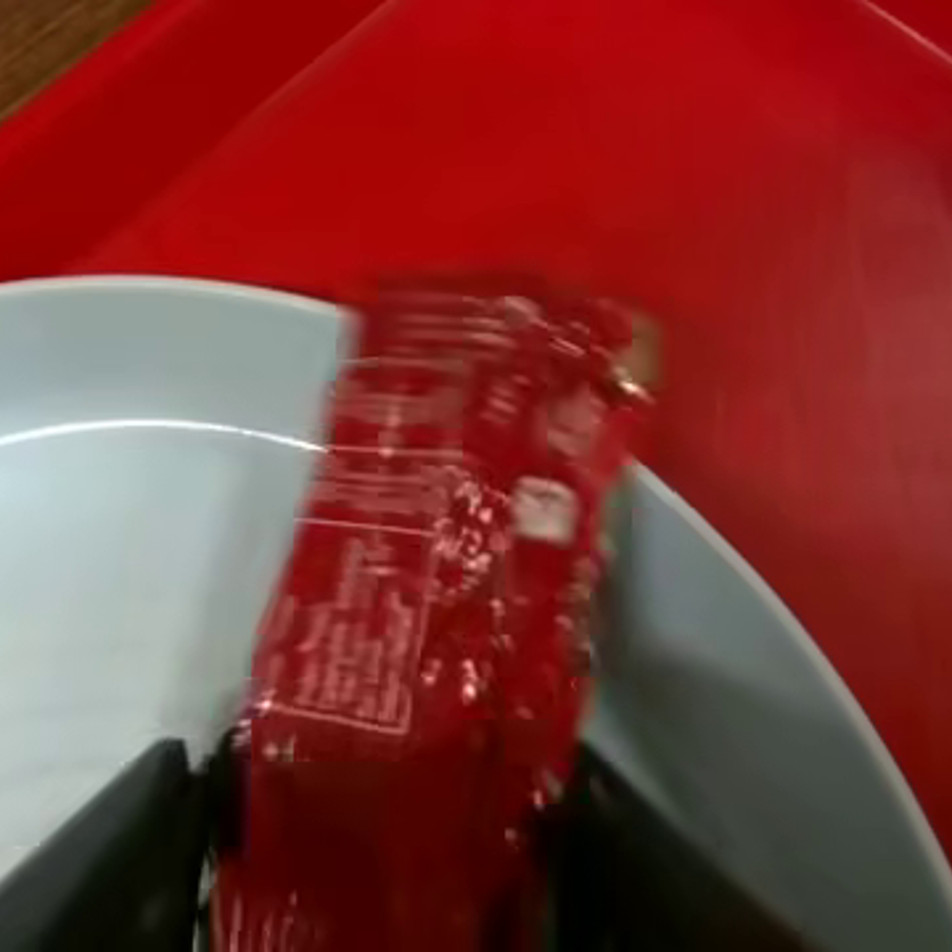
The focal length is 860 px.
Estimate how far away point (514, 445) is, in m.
0.088
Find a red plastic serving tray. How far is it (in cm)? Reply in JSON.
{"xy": [881, 186], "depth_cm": 12.3}
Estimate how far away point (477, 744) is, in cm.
8.0
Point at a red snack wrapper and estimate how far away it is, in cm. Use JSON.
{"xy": [421, 651], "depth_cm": 8.2}
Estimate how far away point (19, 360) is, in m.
0.107
